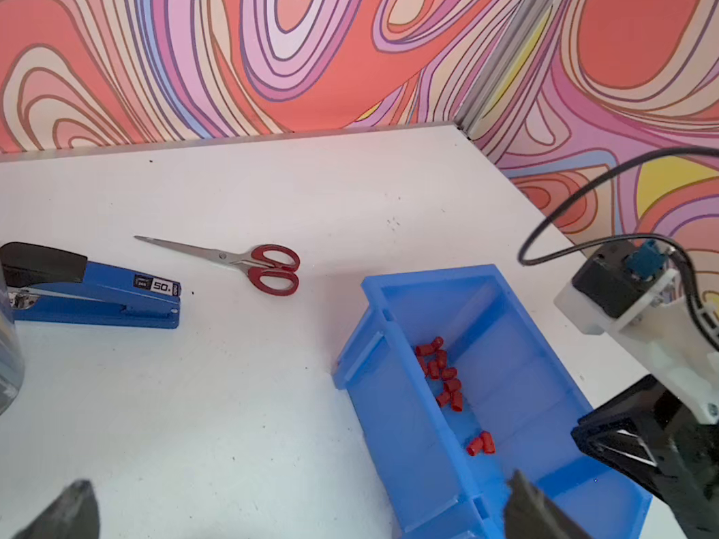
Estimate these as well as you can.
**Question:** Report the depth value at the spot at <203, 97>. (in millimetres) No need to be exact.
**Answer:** 575 mm

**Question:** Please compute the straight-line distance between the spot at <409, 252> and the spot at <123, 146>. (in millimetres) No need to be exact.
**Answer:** 394 mm

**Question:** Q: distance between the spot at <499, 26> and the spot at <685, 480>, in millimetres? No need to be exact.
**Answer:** 758 mm

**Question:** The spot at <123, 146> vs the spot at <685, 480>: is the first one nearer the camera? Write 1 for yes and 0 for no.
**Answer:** 0

